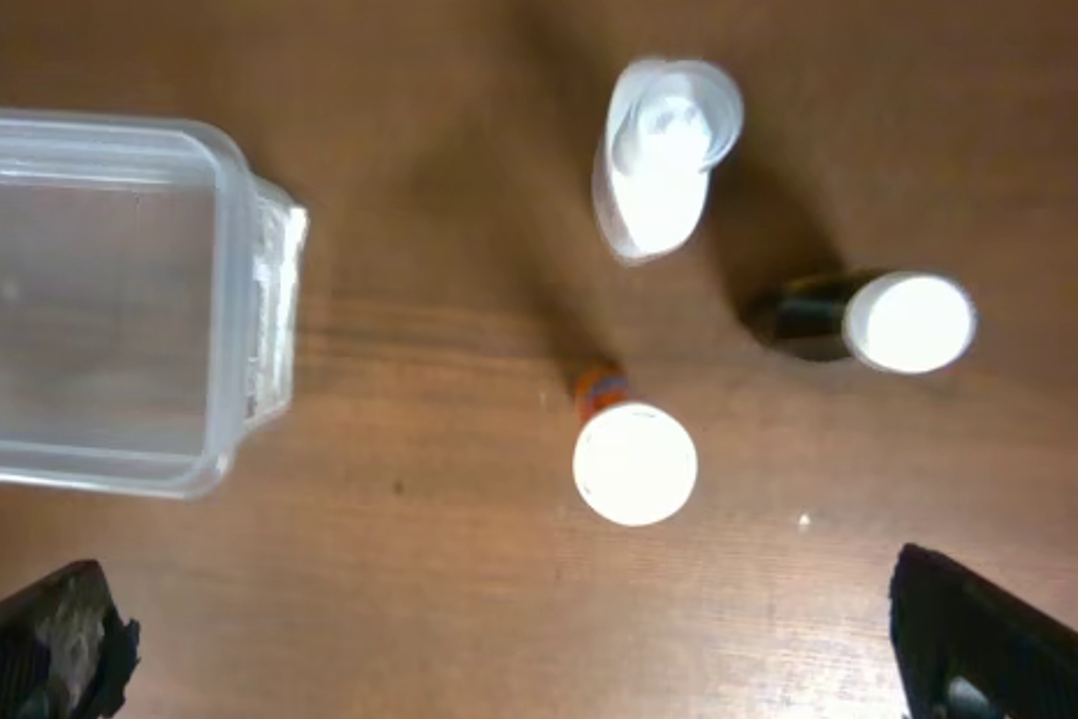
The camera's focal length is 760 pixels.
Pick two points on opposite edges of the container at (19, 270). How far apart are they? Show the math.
True span ≈ 13.2 cm
Opposite edges: (3, 479), (26, 113)
Apparent span = √((26 - 3)² + (479 - 113)²) = 367 px
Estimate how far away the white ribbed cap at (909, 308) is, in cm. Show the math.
True span ≈ 3.0 cm
Opposite edges: (909, 272), (909, 372)
Apparent span = 372 - 272 = 100 px
Depth = focal length · true span / apparent span = 760 · 3.0 / 100 = 22.8 cm
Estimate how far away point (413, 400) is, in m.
0.357
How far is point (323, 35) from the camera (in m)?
0.353
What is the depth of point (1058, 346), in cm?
32.5
